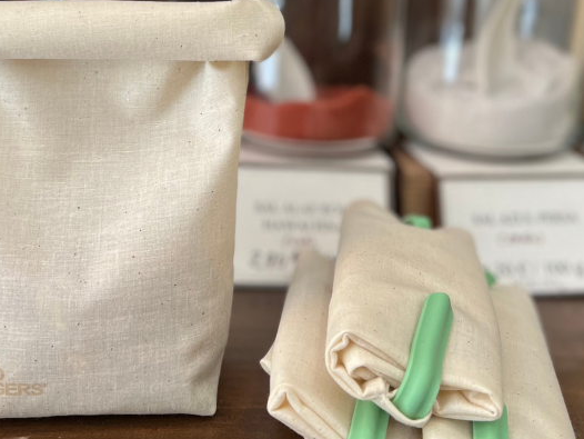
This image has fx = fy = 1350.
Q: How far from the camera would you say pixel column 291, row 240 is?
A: It's 91.6 centimeters away.
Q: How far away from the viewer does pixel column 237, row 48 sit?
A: Close to 65.2 centimeters.
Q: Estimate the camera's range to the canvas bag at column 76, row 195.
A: 67.4 centimeters from the camera.
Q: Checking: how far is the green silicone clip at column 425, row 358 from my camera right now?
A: 63.0 centimeters, roughly.
